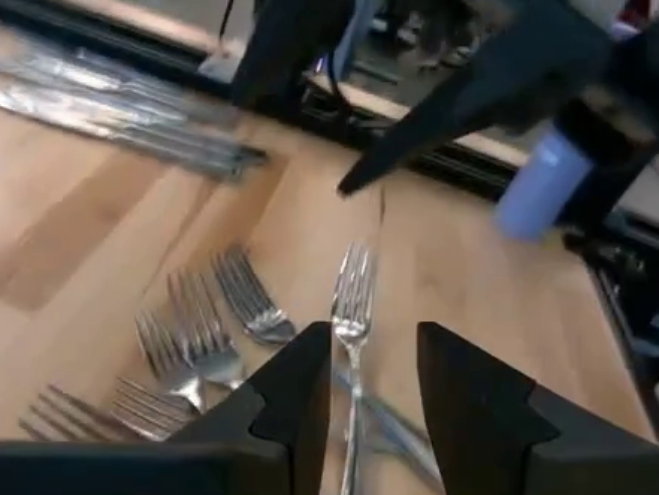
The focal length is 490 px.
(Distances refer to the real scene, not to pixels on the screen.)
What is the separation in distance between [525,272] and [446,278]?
0.094m

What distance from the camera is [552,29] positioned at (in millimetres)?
139

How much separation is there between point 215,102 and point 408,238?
25.4 cm

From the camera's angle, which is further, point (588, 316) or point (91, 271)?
point (588, 316)

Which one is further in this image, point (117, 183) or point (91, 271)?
point (117, 183)

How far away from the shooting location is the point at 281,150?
48.1 cm

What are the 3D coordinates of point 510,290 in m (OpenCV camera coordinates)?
(0.156, 0.038, 0.415)

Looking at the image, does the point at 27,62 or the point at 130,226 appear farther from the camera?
the point at 27,62

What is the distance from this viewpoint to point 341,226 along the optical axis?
0.412 m

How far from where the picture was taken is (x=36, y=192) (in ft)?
1.096

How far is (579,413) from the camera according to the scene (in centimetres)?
6.5

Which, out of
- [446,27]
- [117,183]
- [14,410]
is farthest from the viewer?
[117,183]

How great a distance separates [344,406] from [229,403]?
223 mm

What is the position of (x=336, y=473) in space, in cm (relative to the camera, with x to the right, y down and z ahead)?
(0.4, 11.6, 24.5)

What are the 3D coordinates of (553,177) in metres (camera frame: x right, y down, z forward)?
(0.207, -0.065, 0.446)

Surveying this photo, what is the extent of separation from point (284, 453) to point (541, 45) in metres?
0.135

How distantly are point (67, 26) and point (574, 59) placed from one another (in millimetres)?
550

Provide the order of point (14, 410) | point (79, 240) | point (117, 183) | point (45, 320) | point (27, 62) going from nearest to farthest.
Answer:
point (14, 410)
point (45, 320)
point (79, 240)
point (117, 183)
point (27, 62)

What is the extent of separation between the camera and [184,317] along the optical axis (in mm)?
290

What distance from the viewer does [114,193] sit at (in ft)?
1.172

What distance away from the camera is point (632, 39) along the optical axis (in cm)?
15.0

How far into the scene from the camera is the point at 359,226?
42.1 cm

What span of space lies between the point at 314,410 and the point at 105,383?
20.5 cm
